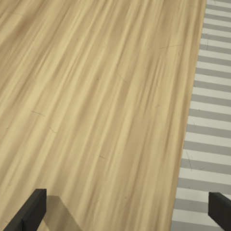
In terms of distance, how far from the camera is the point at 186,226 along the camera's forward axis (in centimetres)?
15.1

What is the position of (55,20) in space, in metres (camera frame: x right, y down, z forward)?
(-0.056, -0.089, 0.205)

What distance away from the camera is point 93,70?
0.188m

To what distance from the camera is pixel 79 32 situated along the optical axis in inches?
7.99

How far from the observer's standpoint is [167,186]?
15.9 cm

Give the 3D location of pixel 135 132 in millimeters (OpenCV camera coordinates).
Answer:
(15, 13, 172)

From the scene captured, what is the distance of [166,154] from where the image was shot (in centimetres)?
16.9

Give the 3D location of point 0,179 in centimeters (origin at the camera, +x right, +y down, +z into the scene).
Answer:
(-7.6, 4.2, 14.2)

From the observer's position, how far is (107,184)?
153mm

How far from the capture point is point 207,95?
7.78 inches

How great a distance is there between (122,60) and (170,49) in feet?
0.158

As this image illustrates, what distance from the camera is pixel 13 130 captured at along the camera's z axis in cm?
15.6

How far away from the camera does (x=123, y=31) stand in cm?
21.2

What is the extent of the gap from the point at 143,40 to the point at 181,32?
0.040m

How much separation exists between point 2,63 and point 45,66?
1.37 inches
